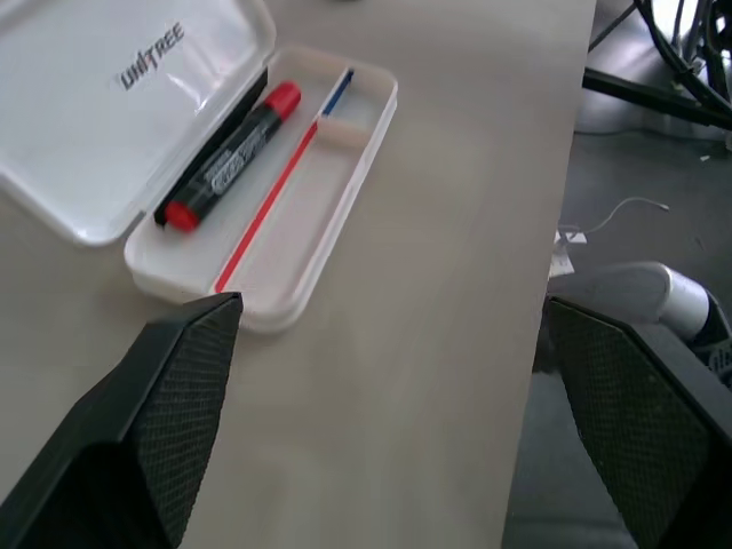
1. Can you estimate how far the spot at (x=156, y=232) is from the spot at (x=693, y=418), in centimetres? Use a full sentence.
The distance separating the spot at (x=693, y=418) and the spot at (x=156, y=232) is roughly 22.3 cm.
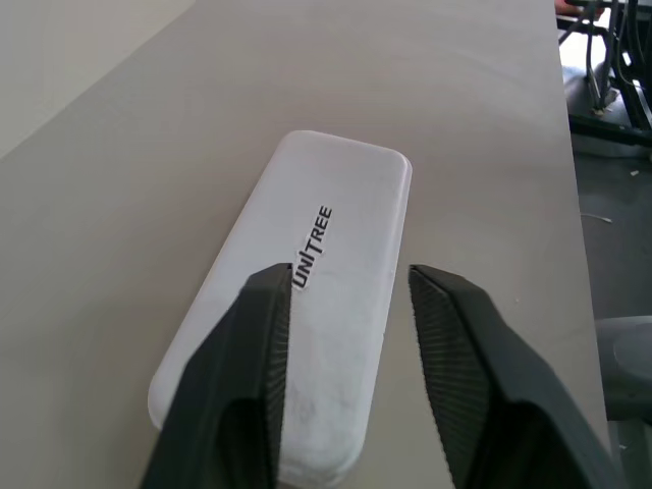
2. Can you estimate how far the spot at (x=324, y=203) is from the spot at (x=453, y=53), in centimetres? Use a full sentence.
The distance separating the spot at (x=453, y=53) and the spot at (x=324, y=203) is roughly 27.3 cm.
